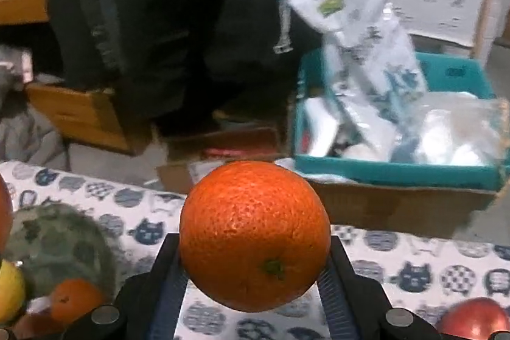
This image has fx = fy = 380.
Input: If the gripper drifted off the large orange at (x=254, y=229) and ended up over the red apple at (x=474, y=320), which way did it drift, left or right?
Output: Right.
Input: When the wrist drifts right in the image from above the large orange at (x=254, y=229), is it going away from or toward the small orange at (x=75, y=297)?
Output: Away from.
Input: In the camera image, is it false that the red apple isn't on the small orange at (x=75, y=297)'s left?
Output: No.
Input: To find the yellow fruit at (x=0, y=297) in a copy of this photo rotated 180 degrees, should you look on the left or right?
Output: Right.
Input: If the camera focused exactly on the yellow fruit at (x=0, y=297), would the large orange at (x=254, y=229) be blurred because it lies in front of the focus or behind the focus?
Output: In front of the focus.
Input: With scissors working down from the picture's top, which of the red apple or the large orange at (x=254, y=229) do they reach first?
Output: The large orange.
